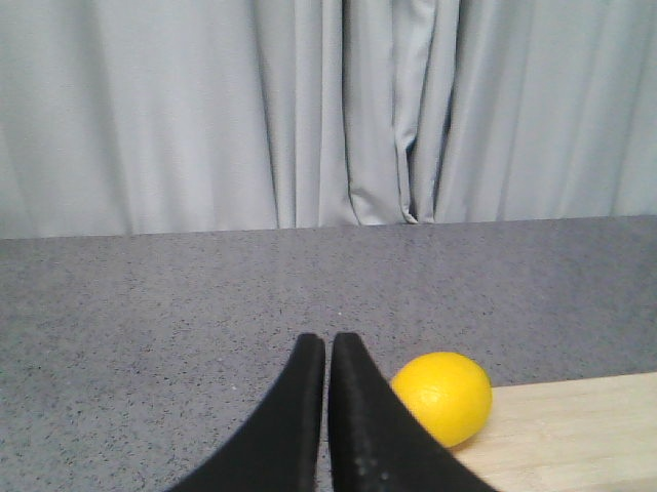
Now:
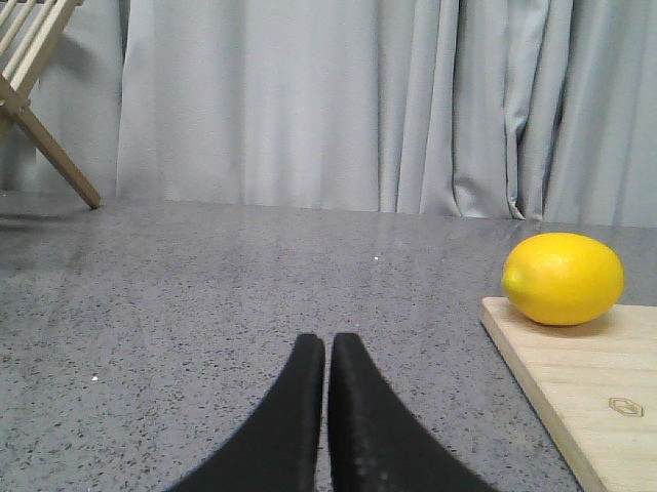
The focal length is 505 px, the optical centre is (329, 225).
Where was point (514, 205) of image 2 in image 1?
[408, 212]
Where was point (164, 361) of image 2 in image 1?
out of view
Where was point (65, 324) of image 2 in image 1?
out of view
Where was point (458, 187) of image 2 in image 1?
[354, 195]
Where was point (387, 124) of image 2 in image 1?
[278, 139]
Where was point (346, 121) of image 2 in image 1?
[234, 142]
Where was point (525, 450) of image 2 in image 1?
out of view
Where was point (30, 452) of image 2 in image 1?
out of view
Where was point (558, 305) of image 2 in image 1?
hidden
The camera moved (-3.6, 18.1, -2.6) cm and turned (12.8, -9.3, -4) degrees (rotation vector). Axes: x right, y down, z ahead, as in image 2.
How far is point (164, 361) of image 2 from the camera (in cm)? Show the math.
Match in image 1: out of view, so can't triangulate
Estimated depth ≈ 32.8 cm
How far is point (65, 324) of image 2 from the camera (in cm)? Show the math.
Match in image 1: out of view, so can't triangulate
Estimated depth ≈ 36.9 cm
